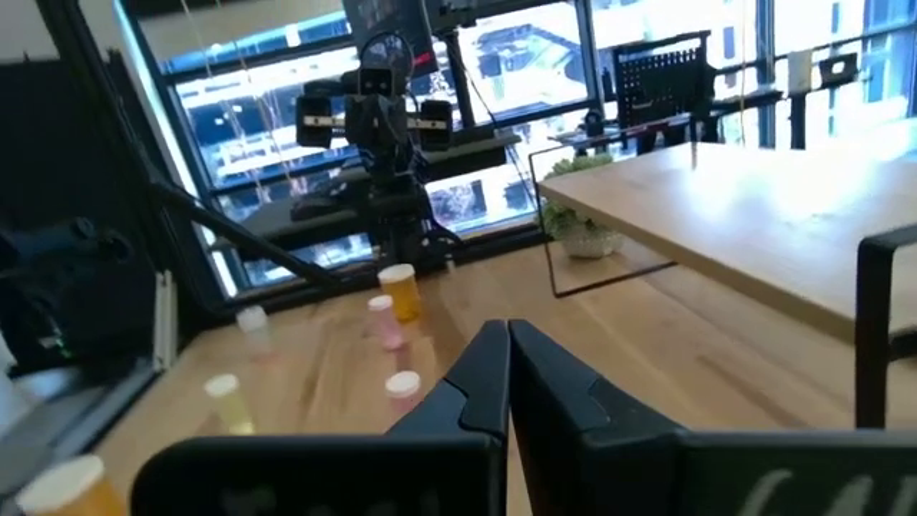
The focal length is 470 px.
Estimate how much forward motion is left before the fingertips draw level with the white cap at (403, 384).
[1] 20.0 centimetres [2] 7.4 centimetres [3] 12.1 centimetres [4] 32.9 centimetres
[1] 20.0 centimetres

Please estimate the fingertips' distance from the pink bottle at (387, 327).
[1] 155.2 centimetres [2] 82.6 centimetres [3] 43.9 centimetres [4] 291.7 centimetres
[3] 43.9 centimetres

In the wrist camera image, what side-to-side and up-down translation aligns the tool tip with the white cap at (403, 384)?
[1] right 6.0 centimetres, then up 15.7 centimetres [2] right 6.0 centimetres, then down 15.7 centimetres [3] left 6.0 centimetres, then up 15.7 centimetres [4] left 6.0 centimetres, then down 15.7 centimetres
[4] left 6.0 centimetres, then down 15.7 centimetres

